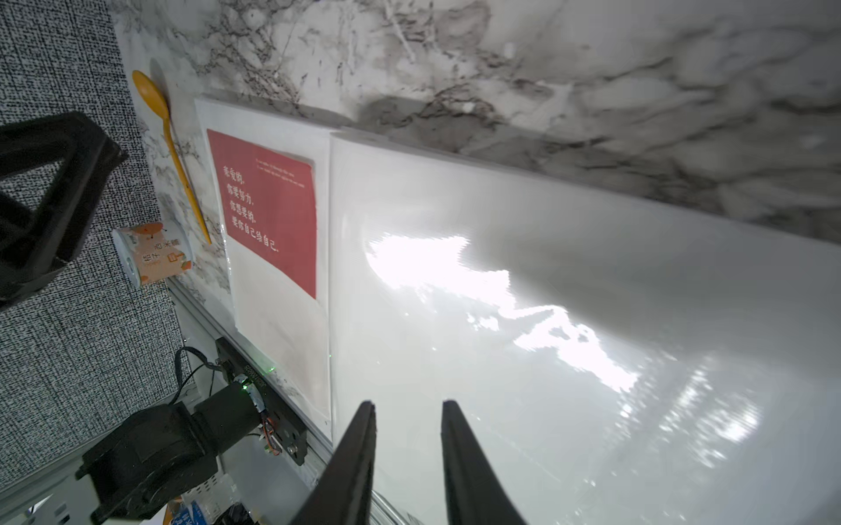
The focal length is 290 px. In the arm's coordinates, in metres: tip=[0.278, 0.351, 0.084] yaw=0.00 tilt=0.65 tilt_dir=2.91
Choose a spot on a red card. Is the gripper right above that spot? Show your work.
Red card: pixel (267, 190)
Spot straight below the gripper: (480, 340)
Offset right in the image ≈ -0.180 m
Offset up in the image ≈ 0.049 m
Image right, in the arm's axes = (cos(yaw), sin(yaw)) = (cos(0.00), sin(0.00)) = (1.000, 0.000)
Image up, in the arm's axes = (-sin(yaw), cos(yaw)) = (0.000, 1.000)
Move = offset right × image right + offset up × image up = -0.180 × (1.000, 0.000) + 0.049 × (0.000, 1.000) = (-0.180, 0.049) m
Target = tip + move = (0.278, 0.351) + (-0.180, 0.049) = (0.098, 0.400) m
Length of the move = √((-0.180)² + 0.049²) = 0.187 m
Lined up (within 0.02 m)? 0.187 ≥ 0.02, so no
